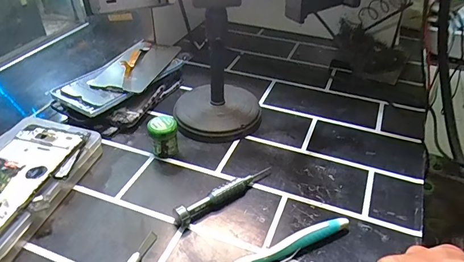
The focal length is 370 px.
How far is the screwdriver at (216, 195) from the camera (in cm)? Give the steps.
Edge pixels: (174, 222), (270, 167)
Physical size parallel to the image plane ≈ 10.7 cm
Apparent size = √((270 − 174)² + (222 − 167)²) = 111 px
Depth = focal length × physical size / apparent size = 370 × 10.7 / 111 = 35.7 cm
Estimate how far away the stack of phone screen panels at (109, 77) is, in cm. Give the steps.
Edge pixels: (49, 92), (183, 61)
Physical size parallel to the image plane ≈ 17.8 cm
Apparent size = √((183 − 49)² + (92 − 61)²) = 138 px
Depth = focal length × physical size / apparent size = 370 × 17.8 / 138 = 47.7 cm
